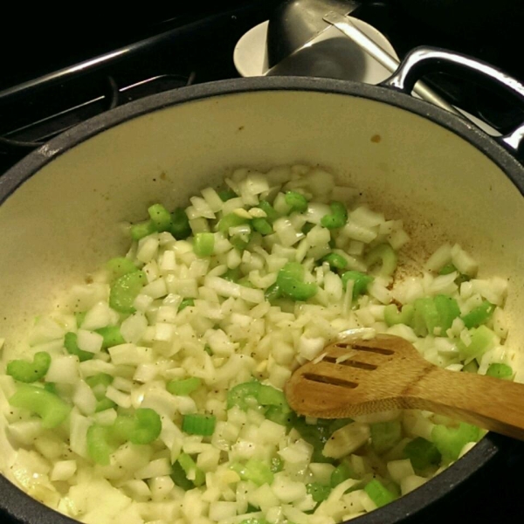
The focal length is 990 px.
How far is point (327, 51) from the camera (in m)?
0.57
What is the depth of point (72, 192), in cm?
46.7
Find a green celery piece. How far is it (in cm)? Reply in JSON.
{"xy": [41, 404], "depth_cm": 43.2}
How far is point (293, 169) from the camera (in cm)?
49.4
